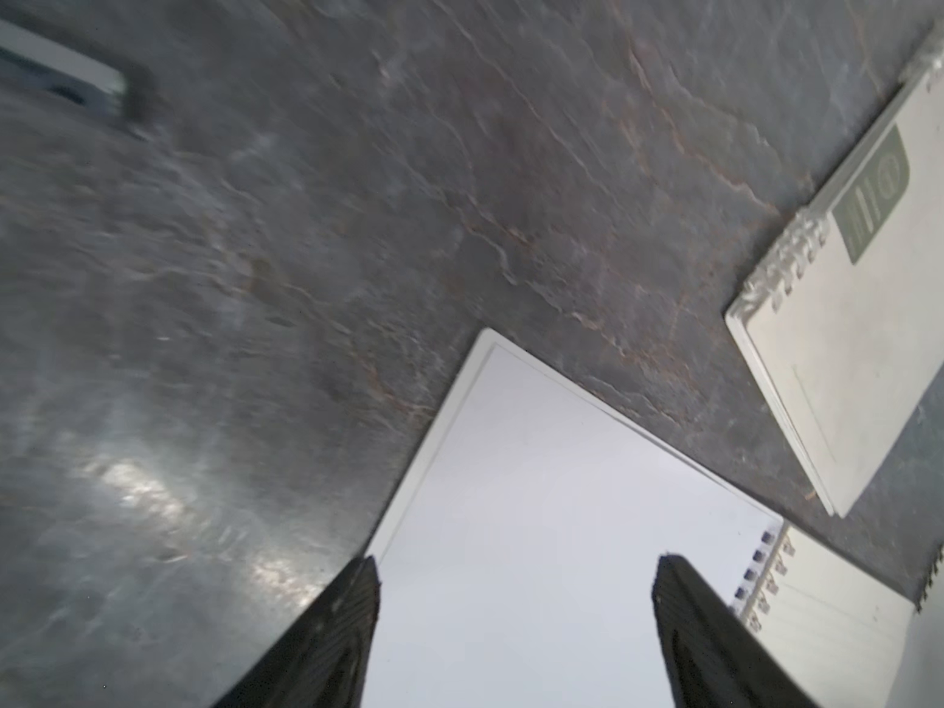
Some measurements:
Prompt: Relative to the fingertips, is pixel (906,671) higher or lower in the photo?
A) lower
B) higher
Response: A

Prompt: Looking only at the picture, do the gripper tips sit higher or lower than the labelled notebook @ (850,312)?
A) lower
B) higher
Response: A

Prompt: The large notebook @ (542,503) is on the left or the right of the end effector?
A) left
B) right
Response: B

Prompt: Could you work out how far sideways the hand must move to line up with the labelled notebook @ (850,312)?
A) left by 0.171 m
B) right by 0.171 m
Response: B

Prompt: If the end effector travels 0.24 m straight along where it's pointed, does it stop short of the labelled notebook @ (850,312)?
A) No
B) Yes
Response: A

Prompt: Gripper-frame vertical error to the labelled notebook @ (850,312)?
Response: up by 0.013 m

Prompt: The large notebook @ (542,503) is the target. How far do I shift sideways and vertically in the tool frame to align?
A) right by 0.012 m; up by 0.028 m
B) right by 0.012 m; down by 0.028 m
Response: B

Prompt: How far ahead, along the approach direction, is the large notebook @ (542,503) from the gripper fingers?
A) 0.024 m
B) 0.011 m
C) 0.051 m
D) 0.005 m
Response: C

